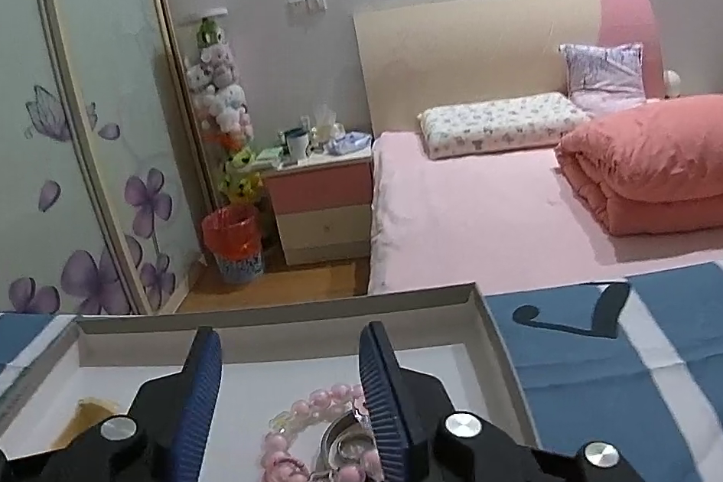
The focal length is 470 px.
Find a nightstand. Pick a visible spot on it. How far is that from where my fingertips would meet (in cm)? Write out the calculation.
Where the fingertips would meet: at (296, 348), depth ≈ 12.9 cm
Nightstand: at (319, 197), depth ≈ 194.2 cm
Ahead = object depth - fingertip depth = 194.2 - 12.9 = 181.3 cm
Right of the fingertips ≈ 11.0 cm
Down from the fingertips ≈ -12.5 cm
Straight-line distance = sqrt(ahead^2 + right^2 + down^2) = sqrt(181.3^2 + 11.0^2 + (-12.5)^2) = 182.1 cm
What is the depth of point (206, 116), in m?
2.080
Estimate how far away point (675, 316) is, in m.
0.251
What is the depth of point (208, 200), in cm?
240.0
